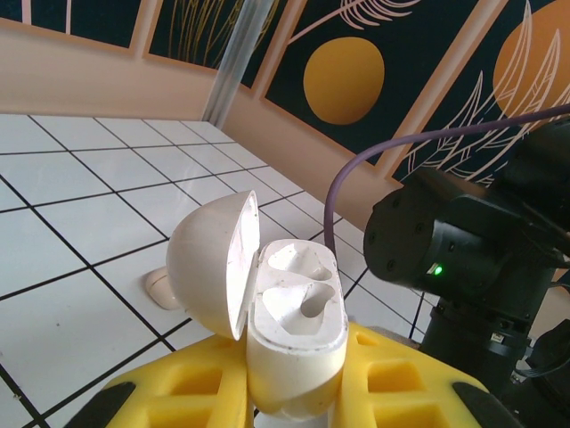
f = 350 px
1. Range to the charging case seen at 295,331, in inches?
2.7 inches
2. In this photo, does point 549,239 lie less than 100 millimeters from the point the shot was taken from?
no
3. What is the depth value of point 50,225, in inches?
13.8 inches
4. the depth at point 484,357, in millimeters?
221 millimeters
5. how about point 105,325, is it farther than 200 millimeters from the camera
yes
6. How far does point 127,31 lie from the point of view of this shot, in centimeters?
59.6 centimeters
